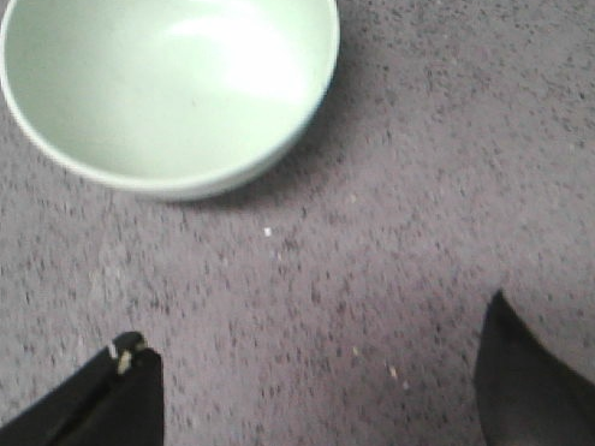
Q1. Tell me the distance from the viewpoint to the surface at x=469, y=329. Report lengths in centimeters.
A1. 24.6

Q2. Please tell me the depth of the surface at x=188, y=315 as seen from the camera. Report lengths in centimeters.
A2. 25.3

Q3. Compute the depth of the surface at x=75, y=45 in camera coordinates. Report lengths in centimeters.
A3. 27.2

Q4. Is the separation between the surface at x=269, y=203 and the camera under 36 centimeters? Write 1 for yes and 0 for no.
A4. 1

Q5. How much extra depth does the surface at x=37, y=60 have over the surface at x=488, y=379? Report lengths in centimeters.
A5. 14.4

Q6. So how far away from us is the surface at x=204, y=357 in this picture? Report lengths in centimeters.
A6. 24.7

